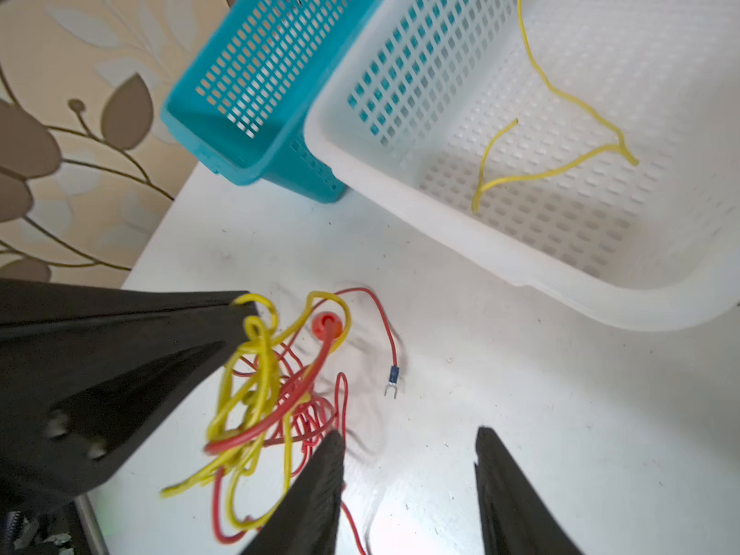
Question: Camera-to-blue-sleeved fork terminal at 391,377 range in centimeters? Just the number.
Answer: 24.9

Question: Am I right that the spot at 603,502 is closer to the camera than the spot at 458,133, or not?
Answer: Yes.

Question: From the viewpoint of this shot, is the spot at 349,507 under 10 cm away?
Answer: No.

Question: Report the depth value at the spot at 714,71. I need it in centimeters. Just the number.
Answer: 18.6

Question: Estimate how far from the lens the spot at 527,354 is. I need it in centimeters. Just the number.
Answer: 20.5

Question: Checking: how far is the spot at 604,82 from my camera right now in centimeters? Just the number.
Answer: 22.6

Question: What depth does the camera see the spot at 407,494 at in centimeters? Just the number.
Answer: 22.0

